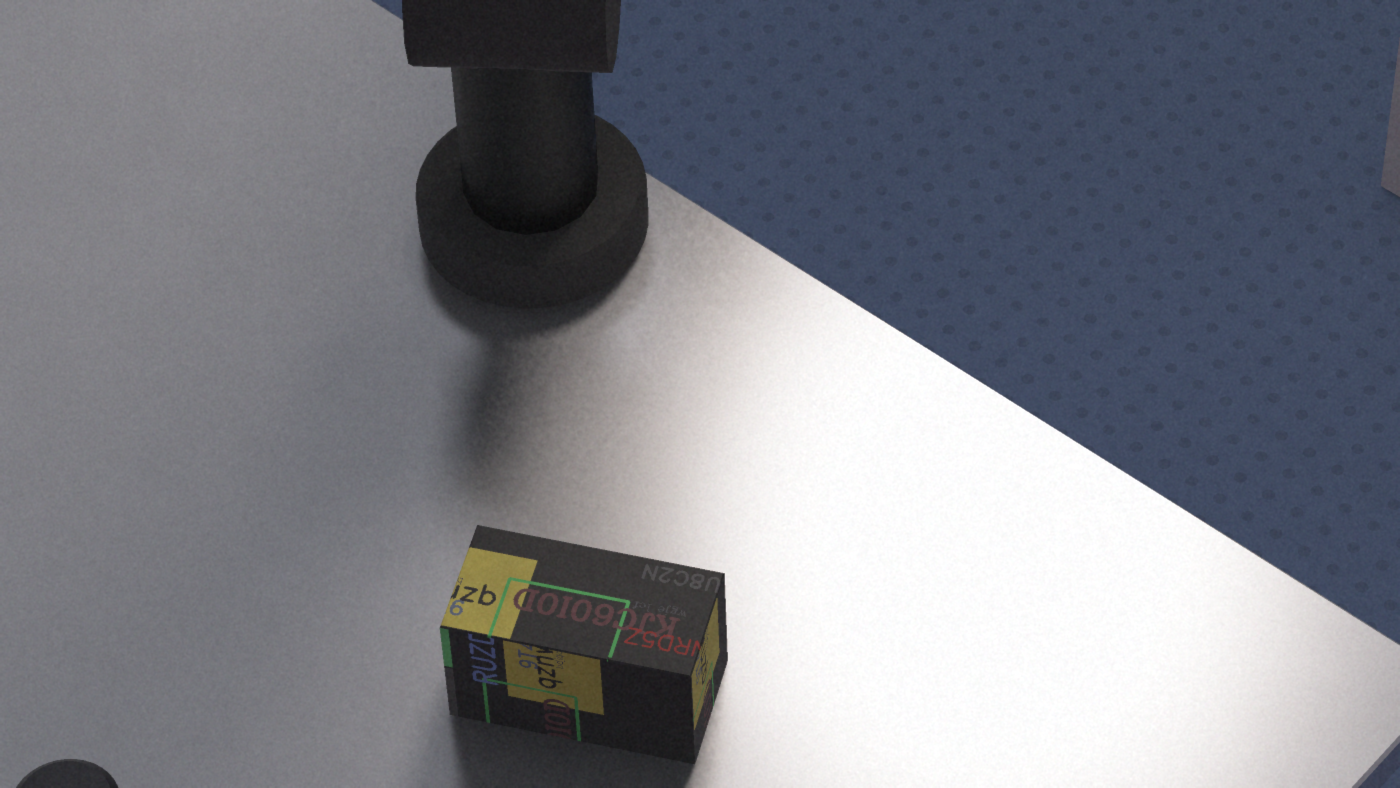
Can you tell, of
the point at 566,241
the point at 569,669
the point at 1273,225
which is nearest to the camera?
the point at 569,669

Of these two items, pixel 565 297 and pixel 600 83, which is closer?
pixel 565 297

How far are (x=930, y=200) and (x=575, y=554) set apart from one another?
1.500 m

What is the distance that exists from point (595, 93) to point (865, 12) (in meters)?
0.242

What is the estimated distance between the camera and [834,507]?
2521 mm

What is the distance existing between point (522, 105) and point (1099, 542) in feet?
1.252

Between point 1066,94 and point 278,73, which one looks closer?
point 278,73

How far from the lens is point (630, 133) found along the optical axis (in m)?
3.924

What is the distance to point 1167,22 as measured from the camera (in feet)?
13.080

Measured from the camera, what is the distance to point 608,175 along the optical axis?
2626 mm

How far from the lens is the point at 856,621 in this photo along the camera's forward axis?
8.117 feet

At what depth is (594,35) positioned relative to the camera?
2.459 m

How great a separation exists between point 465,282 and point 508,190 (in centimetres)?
6.4

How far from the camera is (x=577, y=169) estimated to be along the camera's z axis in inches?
101.46

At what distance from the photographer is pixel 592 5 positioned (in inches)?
96.43

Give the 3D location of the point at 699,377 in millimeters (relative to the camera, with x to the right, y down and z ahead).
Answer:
(0, -9, 2579)

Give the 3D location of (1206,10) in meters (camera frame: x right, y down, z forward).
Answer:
(0.424, -0.321, 3.994)

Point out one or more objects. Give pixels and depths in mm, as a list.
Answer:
- box (585, 643): 2375 mm
